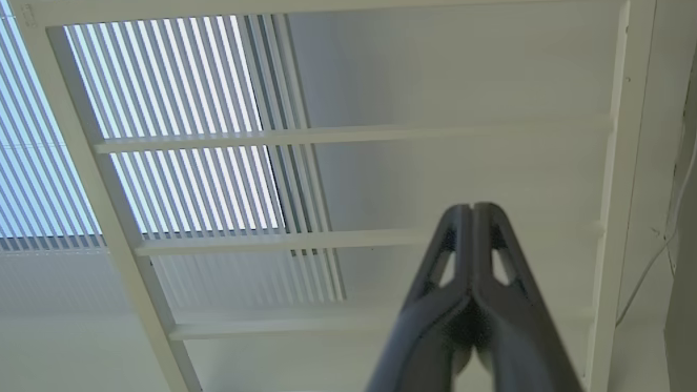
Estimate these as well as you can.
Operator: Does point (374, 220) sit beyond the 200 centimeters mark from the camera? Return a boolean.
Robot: false
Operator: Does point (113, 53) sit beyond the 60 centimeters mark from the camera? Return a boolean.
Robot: true
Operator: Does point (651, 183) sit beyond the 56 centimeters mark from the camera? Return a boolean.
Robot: true
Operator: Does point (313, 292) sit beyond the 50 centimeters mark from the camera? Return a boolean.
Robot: true
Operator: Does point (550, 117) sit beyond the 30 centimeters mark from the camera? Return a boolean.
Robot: true
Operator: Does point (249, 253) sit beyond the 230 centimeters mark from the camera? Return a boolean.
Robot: false
